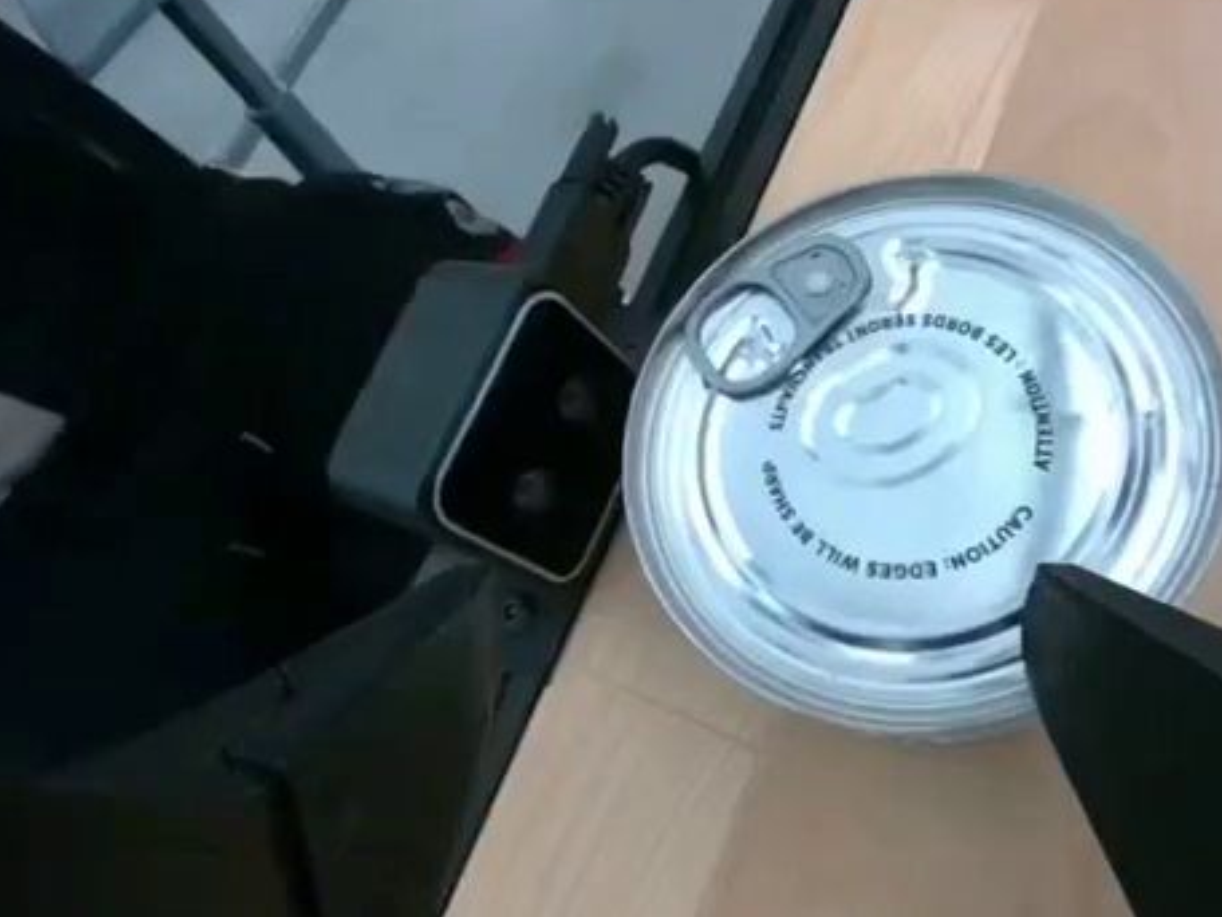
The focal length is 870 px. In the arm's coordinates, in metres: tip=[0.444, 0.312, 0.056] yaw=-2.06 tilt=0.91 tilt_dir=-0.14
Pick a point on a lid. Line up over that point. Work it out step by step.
Lid: at (941, 457)
Going straight down, the gripper lands at: (768, 599)
Gap right in the picture ≈ 0.025 m
Gap up in the picture ≈ 0.015 m
Picture right, in the arm's axes = (cos(yaw), sin(yaw)) = (cos(-2.06), sin(-2.06)) = (-0.470, -0.883)
Picture up, in the arm's axes = (-sin(yaw), cos(yaw)) = (0.883, -0.470)
Move = gap right × picture right + gap up × picture up = 0.025 × (-0.470, -0.883) + 0.015 × (0.883, -0.470) = (0.001, -0.029) m
Goal = tip + move = (0.444, 0.312) + (0.001, -0.029) = (0.445, 0.283) m
Distance to move = √(0.001² + (-0.029)²) = 0.029 m
Lined up before moving (within 0.02 m)? 0.029 ≥ 0.02, so no
